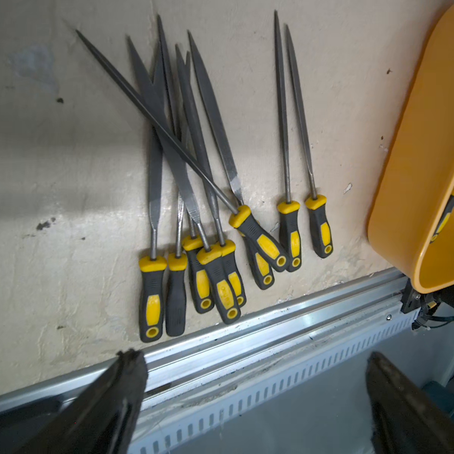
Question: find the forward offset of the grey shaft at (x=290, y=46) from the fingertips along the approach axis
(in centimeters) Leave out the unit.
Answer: 12.4

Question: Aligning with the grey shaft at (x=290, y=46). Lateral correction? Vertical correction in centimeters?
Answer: 2.1 to the right, 10.7 up

